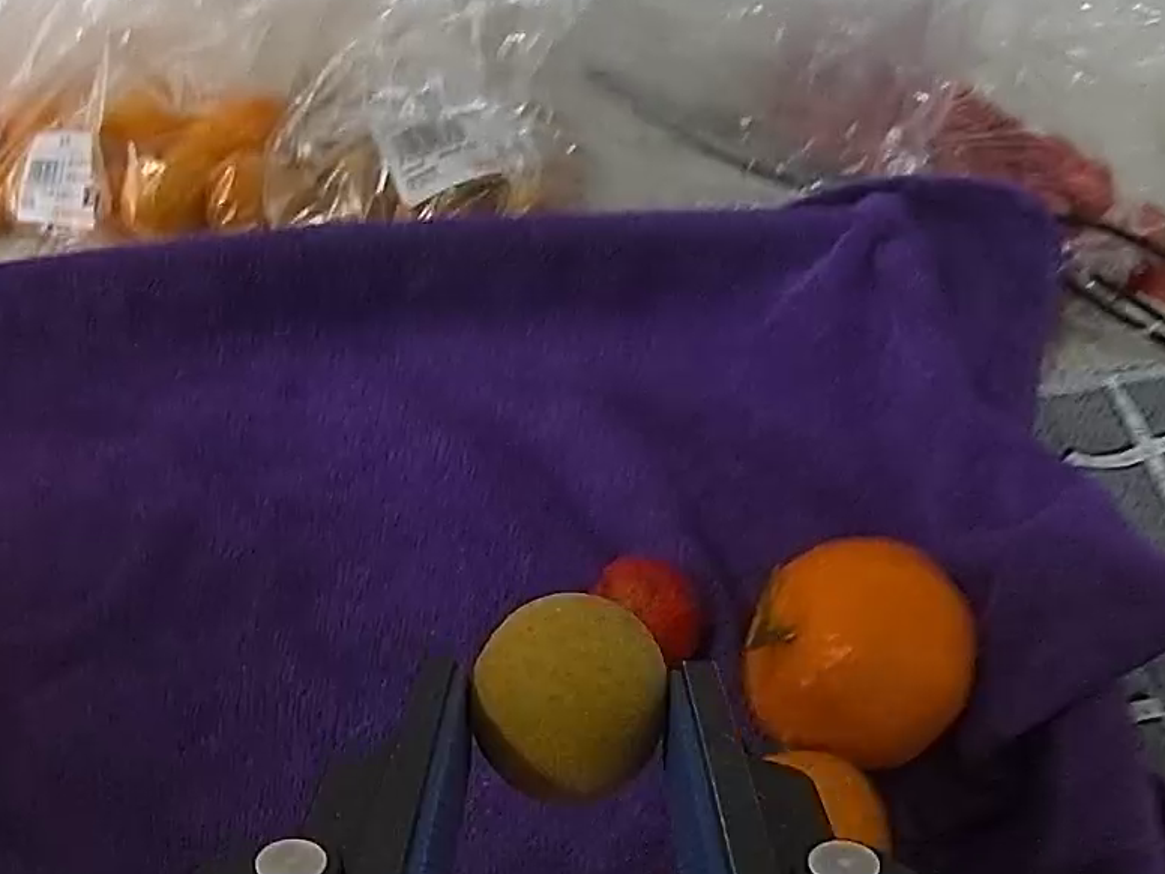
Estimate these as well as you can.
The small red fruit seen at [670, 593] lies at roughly 17.2 cm from the camera.
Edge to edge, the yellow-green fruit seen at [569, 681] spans 2.3 cm.
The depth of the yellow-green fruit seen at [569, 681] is 10.6 cm.
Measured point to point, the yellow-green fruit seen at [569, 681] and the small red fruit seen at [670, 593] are 6.9 cm apart.
